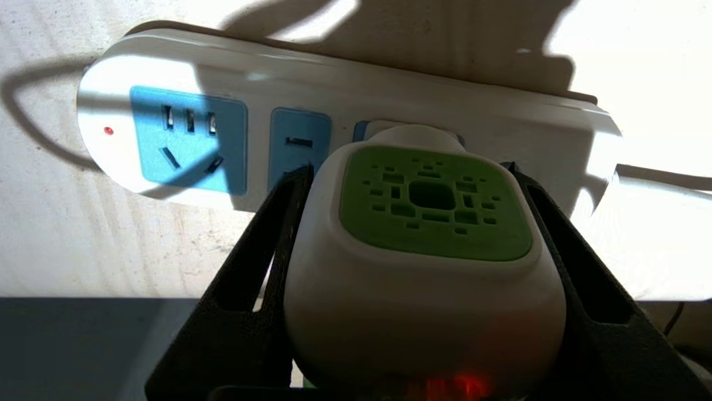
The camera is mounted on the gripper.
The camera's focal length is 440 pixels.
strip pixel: x=207, y=92
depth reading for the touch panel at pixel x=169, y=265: not found
